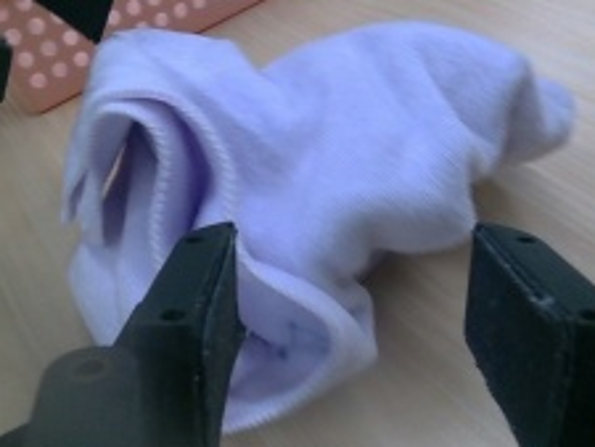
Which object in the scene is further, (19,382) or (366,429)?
(19,382)

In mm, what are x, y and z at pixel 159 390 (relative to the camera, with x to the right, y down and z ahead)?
(-17, 21, 73)

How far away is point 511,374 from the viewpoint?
8.3 cm

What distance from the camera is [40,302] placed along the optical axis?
265 mm

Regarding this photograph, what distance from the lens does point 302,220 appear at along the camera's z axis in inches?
6.94

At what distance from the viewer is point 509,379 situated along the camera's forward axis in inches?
3.28

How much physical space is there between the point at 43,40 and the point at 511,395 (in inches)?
14.20

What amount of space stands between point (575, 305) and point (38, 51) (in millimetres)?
366

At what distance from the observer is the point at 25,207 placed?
317 mm

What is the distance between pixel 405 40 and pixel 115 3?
0.239 meters

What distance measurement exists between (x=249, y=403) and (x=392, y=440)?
0.051 metres

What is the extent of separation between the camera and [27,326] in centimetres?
25.7

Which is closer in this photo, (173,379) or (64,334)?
(173,379)

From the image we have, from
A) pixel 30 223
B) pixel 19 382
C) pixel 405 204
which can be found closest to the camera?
pixel 405 204

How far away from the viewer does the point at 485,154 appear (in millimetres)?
197

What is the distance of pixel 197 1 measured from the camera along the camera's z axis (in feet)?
1.325

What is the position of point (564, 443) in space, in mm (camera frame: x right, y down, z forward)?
(34, 28, 71)

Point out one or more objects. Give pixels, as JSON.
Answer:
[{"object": "towel", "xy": [339, 141]}]
